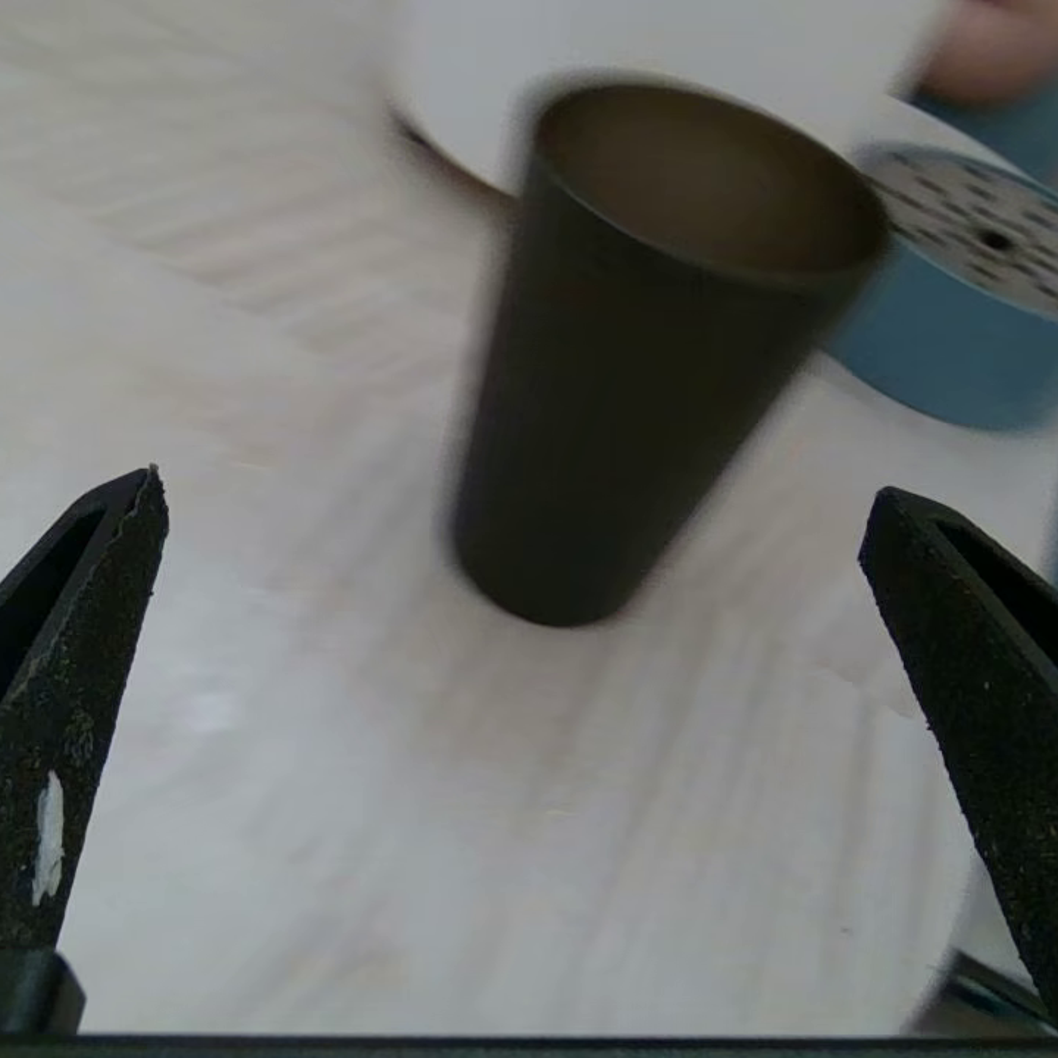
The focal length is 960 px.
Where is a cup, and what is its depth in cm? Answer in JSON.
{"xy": [650, 354], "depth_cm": 19.0}
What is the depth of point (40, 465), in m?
0.264
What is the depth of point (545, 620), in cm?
26.2
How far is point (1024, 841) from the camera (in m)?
0.091
